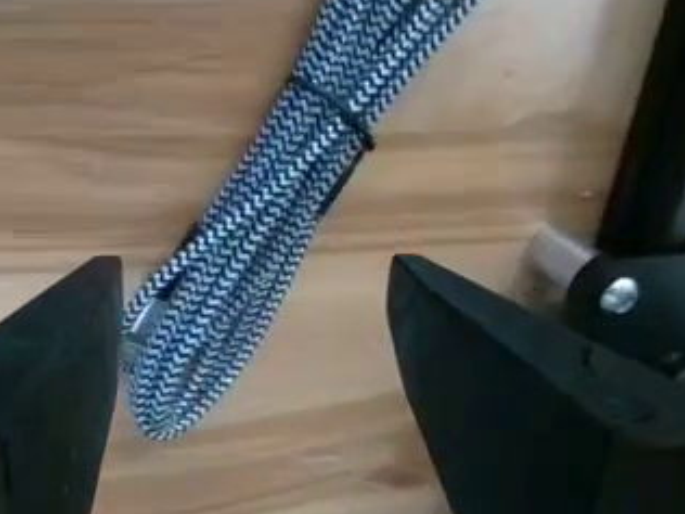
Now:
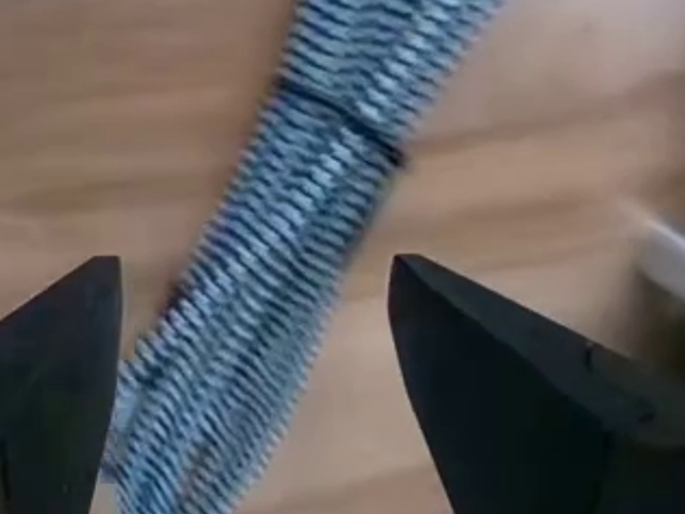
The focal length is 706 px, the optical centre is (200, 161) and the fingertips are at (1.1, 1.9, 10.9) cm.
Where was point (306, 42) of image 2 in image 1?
[313, 51]
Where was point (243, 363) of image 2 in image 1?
[237, 287]
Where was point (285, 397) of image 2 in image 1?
[258, 324]
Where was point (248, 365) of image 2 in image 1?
[240, 289]
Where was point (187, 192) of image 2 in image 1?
[214, 151]
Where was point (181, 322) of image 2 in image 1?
[194, 254]
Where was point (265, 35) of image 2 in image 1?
[284, 45]
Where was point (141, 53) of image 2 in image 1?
[197, 45]
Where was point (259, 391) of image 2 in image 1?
[243, 313]
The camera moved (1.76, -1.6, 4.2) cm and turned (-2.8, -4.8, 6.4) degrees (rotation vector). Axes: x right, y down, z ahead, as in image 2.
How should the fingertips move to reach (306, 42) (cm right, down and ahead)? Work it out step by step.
Same point in image 1: (313, 51)
Lens distortion: small
Corrected for the turn = (313, 51) rotated by (2.8, 4.8, -6.4) degrees = (361, -2)
Shift in x = 361 - 306 = 55 px
Pixels from centre = 361 - 200 = 161 px
Depth = (focal length * move right - pixels from centre * move ahead) / shift = (706 * 1.76 - 161 * 4.2) / 55 = (1242.56 - 676.2) / 55 = 566.36 / 55 = 10.3 cm
Right of the camera = (x - centre x) * depth / focal length = (306 - 200) * 10.3 / 706 = 1.5 cm
Down from the camera = (y - centre y) * depth / focal length = (42 - 161) * 10.3 / 706 = -1.7 cm
From the fingertips = (right, down, depth) - fingertips = (1.5, -1.7, 10.3) - (1.1, 1.9, 10.9) = (0.4, -3.6, -0.6) cm
Is that point where the fingertips would close? no
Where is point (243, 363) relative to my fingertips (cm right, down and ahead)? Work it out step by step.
Same point in image 1: (237, 287)
Lens distortion: small
Corrected for the turn = (237, 287) rotated by (2.8, 4.8, -6.4) degrees = (308, 244)
Shift in y = 244 - 363 = -119 px
Pixels from centre = 244 - 161 = 83 px
Depth = (focal length * move down - pixels from centre * move ahead) / shift = (706 * (-1.6) - 83 * 4.2) / (-119) = (-1129.6 - 348.6) / (-119) = -1478.2 / (-119) = 12.4 cm
Right of the camera = (x - centre x) * depth / focal length = (243 - 200) * 12.4 / 706 = 0.8 cm
Down from the camera = (y - centre y) * depth / focal length = (363 - 161) * 12.4 / 706 = 3.5 cm
From the fingertips = (right, down, depth) - fingertips = (0.8, 3.5, 12.4) - (1.1, 1.9, 10.9) = (-0.3, 1.6, 1.5) cm
Is that point where the fingertips would close? no
